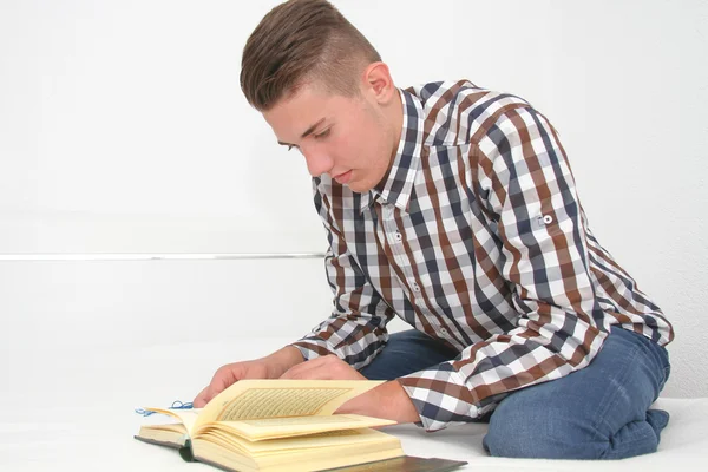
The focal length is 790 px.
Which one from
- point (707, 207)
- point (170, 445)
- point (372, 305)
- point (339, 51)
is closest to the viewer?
point (170, 445)

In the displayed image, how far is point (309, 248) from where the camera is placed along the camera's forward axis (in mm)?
2480

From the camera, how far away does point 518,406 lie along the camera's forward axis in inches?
41.1

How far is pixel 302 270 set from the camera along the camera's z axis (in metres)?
2.44

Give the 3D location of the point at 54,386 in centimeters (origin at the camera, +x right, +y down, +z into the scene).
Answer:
(-63, 32, 166)

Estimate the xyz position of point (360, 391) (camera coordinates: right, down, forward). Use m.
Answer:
(0.01, 0.19, 0.96)

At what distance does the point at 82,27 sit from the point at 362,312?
1313 millimetres

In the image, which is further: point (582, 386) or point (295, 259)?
point (295, 259)

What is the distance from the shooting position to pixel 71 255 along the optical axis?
218 centimetres

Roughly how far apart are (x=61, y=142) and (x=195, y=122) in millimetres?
383

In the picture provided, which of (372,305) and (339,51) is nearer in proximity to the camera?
(339,51)

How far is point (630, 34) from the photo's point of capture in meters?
2.03

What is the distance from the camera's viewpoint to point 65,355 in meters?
2.10

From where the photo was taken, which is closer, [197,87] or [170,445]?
[170,445]

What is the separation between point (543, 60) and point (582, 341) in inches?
52.5

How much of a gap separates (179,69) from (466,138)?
54.6 inches

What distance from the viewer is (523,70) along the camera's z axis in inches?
89.6

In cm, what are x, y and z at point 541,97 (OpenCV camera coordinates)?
(53, -39, 224)

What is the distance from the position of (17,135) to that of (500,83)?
1.37 metres

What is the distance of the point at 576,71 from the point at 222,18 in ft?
3.48

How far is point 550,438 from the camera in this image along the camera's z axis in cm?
100

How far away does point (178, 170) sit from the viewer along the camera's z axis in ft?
7.63

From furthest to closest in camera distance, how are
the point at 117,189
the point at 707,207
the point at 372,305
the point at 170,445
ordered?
1. the point at 117,189
2. the point at 707,207
3. the point at 372,305
4. the point at 170,445
